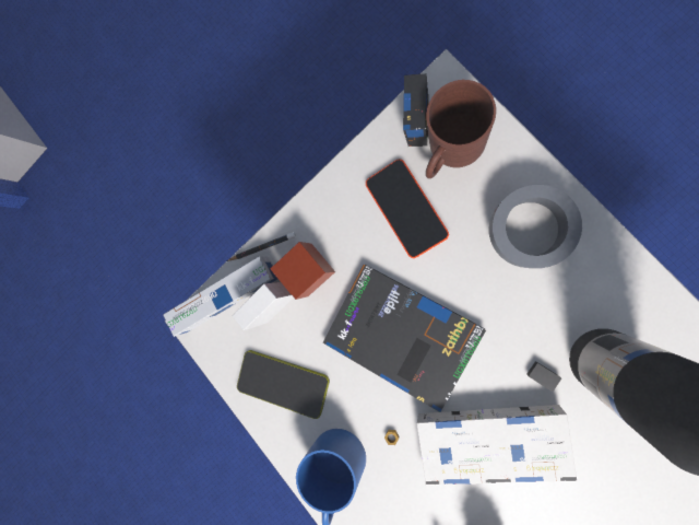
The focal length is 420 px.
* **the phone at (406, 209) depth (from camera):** 2.0 ft
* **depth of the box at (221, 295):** 2.2 ft
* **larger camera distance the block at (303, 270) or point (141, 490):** point (141, 490)
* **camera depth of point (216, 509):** 4.9 ft
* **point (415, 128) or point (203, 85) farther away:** point (203, 85)
